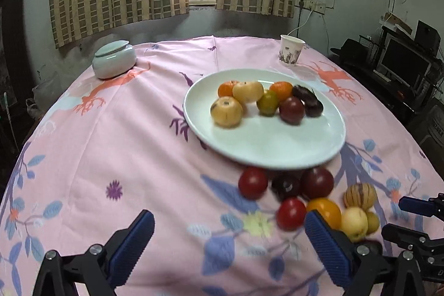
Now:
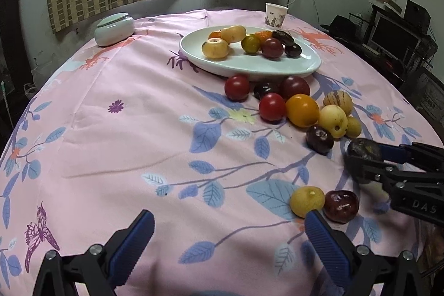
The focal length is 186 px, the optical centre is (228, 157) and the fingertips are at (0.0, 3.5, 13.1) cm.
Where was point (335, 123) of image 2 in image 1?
[356, 233]
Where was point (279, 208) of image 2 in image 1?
out of view
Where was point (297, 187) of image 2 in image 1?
out of view
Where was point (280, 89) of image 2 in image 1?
[302, 185]
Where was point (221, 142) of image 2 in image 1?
[235, 267]
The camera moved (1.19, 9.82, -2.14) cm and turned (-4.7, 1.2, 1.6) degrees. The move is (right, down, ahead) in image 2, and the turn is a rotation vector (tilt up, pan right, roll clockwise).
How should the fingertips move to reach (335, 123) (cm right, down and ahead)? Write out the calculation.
Match in image 1: (356, 233)
Lens distortion: too large to triangulate
Estimated depth ≈ 17.5 cm
Right of the camera ≈ 11.5 cm
Down from the camera ≈ -3.7 cm
From the fingertips = (right, down, depth) − fingertips = (11.5, -3.7, 17.5) − (0.0, 3.5, 13.1) = (11.5, -7.2, 4.4) cm
Between the fingers? no
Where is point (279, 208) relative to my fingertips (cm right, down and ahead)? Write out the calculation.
Match in image 1: out of view, so can't triangulate
Estimated depth ≈ 14.2 cm
Right of the camera ≈ 4.1 cm
Down from the camera ≈ 4.1 cm
From the fingertips = (right, down, depth) − fingertips = (4.1, 4.1, 14.2) − (0.0, 3.5, 13.1) = (4.1, 0.6, 1.1) cm
Between the fingers? maybe
